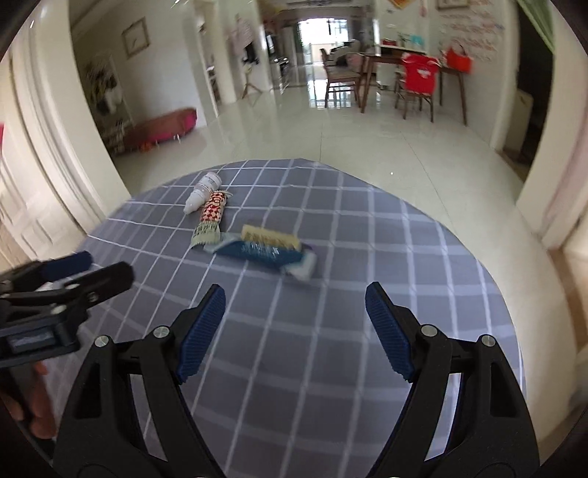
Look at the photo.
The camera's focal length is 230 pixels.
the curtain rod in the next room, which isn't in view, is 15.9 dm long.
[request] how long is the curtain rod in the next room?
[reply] it's 15.9 dm long.
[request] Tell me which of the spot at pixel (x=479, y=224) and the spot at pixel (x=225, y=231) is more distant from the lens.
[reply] The spot at pixel (x=479, y=224).
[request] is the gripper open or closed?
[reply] it's open, with a wide gap between the two fingers.
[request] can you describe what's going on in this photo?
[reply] a black gripper with blue pads is reaching over a surface covered in a dark grey-blue cloth with a pale grid pattern, where a few small items are lying together. behind it is a bright room with a shiny pale tiled floor, a wooden table and some chairs, including a red one.
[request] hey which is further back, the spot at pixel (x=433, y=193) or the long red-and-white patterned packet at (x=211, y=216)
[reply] The spot at pixel (x=433, y=193).
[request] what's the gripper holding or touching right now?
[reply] nothing, as far as i can see
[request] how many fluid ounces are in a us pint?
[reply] there are 16 us fluid ounces in a us pint.
